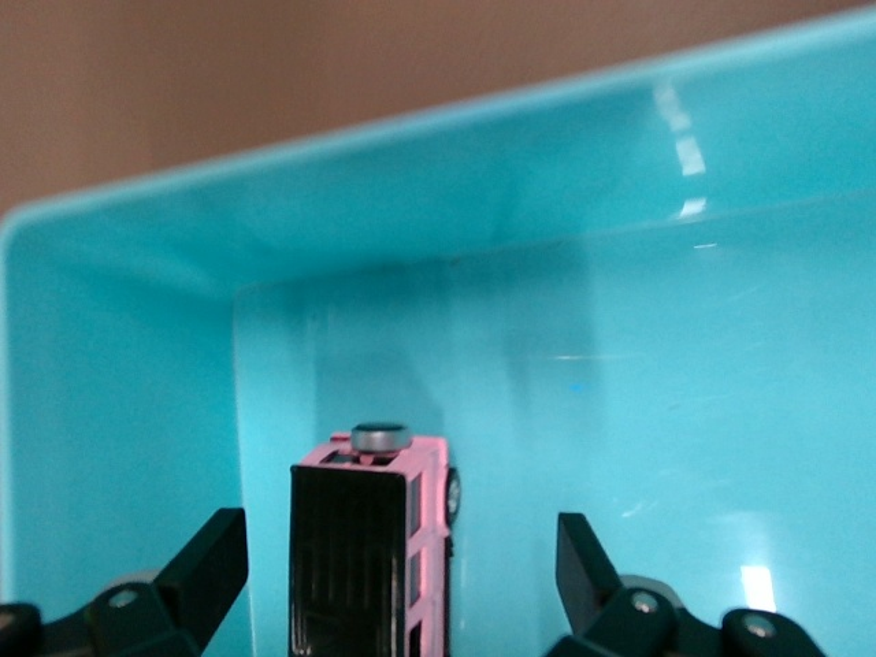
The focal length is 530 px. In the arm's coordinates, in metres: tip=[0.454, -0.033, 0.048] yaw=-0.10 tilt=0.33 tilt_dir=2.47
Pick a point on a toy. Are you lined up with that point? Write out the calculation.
Toy: at (375, 492)
Where the gripper would land: (412, 517)
Error right in the picture ≈ -0.011 m
Error up in the picture ≈ 0.009 m
Picture right, in the arm's axes = (cos(yaw), sin(yaw)) = (cos(-0.10), sin(-0.10)) = (0.995, -0.100)
Picture up, in the arm's axes = (-sin(yaw), cos(yaw)) = (0.100, 0.995)
Move = error right · picture right + error up · picture up = -0.011 · (0.995, -0.100) + 0.009 · (0.100, 0.995) = (-0.010, 0.010) m
New position = tip + move = (0.454, -0.033) + (-0.010, 0.010) = (0.444, -0.023) m
Length of the move = √((-0.010)² + 0.010²) = 0.014 m
Lined up (within 0.02 m)? 0.014 < 0.02, so yes
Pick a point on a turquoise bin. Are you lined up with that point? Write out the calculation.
Turquoise bin: at (600, 279)
Where the gripper would land: (412, 517)
Error right in the picture ≈ 0.061 m
Error up in the picture ≈ 0.081 m
Picture right, in the arm's axes = (cos(yaw), sin(yaw)) = (cos(-0.10), sin(-0.10)) = (0.995, -0.100)
Picture up, in the arm's axes = (-sin(yaw), cos(yaw)) = (0.100, 0.995)
Move = error right · picture right + error up · picture up = 0.061 · (0.995, -0.100) + 0.081 · (0.100, 0.995) = (0.069, 0.074) m
New position = tip + move = (0.454, -0.033) + (0.069, 0.074) = (0.523, 0.041) m
Length of the move = √(0.069² + 0.074²) = 0.101 m
Lined up (within 0.02 m)? 0.101 ≥ 0.02, so no
